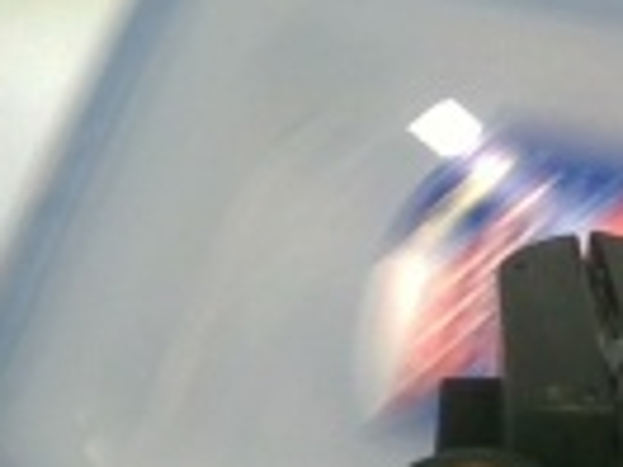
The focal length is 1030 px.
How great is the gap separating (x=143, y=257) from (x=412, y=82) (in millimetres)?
79

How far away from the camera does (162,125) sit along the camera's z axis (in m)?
0.273

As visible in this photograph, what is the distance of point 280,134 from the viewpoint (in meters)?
0.264

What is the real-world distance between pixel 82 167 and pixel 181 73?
3.5cm

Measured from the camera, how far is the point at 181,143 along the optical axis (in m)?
0.270

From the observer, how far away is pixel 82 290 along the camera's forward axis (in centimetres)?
26.0

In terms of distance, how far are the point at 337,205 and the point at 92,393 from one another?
0.236ft

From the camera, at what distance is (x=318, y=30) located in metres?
0.273

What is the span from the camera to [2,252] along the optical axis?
0.886ft

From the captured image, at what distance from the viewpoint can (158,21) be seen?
286 millimetres

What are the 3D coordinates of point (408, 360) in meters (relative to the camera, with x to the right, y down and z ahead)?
(0.023, 0.029, 0.232)

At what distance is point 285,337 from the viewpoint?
0.796ft

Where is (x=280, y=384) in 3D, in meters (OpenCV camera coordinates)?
(-0.006, 0.035, 0.239)

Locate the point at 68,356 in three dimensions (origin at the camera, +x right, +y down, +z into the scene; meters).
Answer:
(-0.056, 0.029, 0.255)

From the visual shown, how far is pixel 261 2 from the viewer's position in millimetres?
280
